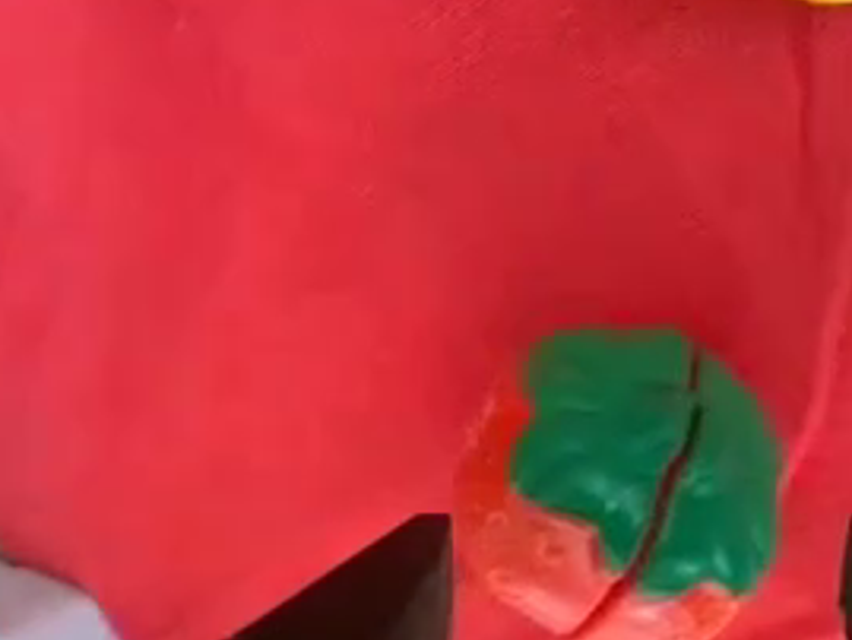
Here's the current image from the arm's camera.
In the robot's view, is the green cap seen at (619, 492) wider than 0.6 inches?
1. No 2. Yes
2

which way should the green cap seen at (619, 492) move sideways to be horizontally centered in the image? pick one please.
1. right 2. left
2

